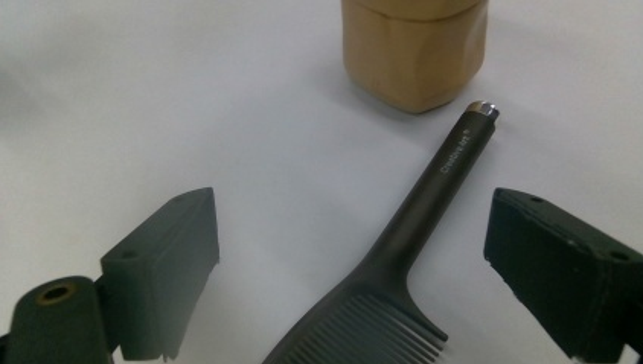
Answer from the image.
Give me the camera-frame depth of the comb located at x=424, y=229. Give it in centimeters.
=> 14.7
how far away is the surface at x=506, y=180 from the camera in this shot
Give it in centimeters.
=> 16.8
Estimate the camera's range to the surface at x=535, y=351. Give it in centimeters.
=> 12.8
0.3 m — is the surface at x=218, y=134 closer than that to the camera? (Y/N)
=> Y
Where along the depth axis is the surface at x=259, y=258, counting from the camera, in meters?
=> 0.161
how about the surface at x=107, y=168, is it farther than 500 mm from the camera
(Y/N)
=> N
